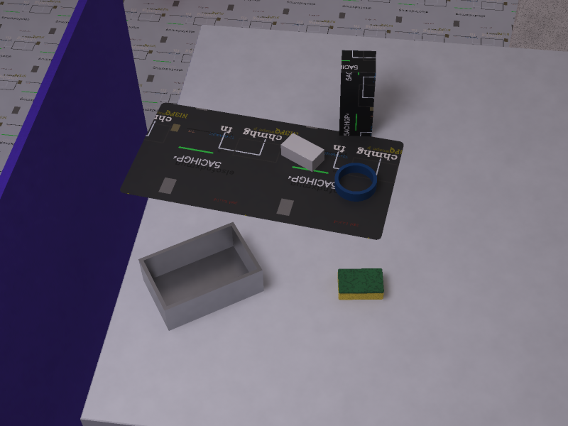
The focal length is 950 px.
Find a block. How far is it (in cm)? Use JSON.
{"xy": [302, 152], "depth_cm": 208.7}
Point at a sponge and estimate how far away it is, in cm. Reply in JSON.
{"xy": [361, 284], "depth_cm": 186.3}
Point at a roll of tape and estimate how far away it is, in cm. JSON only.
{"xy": [358, 170], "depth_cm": 208.3}
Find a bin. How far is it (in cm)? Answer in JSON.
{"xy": [201, 275], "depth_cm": 191.7}
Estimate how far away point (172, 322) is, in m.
1.823
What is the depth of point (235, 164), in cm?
211.5
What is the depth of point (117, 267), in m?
2.606
